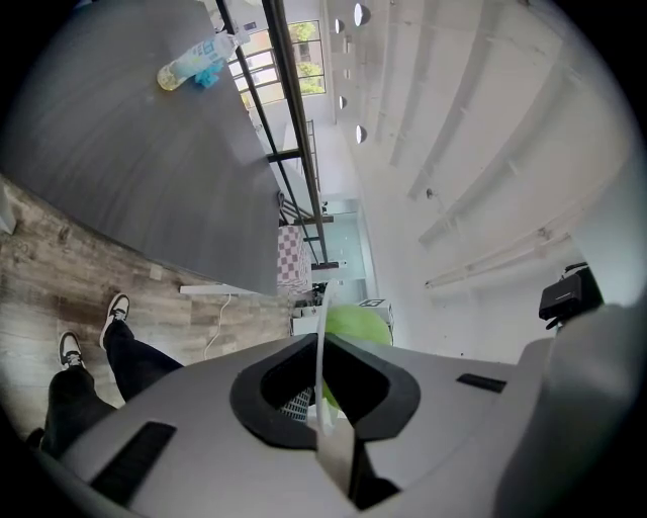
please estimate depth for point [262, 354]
7.2 cm
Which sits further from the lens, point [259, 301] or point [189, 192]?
Point [259, 301]
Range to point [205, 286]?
72.3 cm
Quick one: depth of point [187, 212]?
27.2 cm
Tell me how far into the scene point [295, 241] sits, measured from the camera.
135.8 cm
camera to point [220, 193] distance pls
40.1 cm
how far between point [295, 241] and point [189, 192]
108.4 cm
